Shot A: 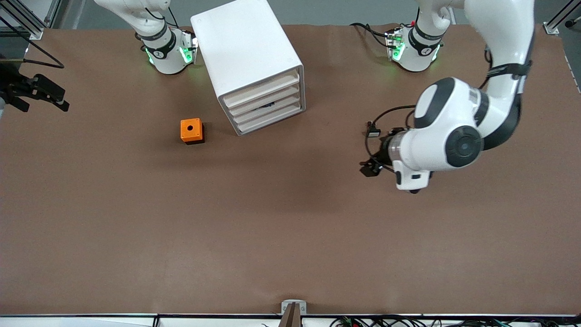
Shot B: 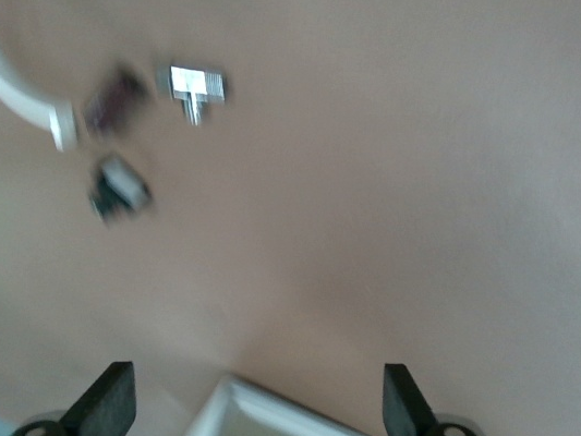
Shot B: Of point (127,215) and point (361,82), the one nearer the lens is point (361,82).
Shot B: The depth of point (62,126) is 386mm.
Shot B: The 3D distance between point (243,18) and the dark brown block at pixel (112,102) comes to 133mm.
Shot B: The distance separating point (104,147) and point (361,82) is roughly 252mm.
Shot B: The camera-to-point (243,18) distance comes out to 337mm.
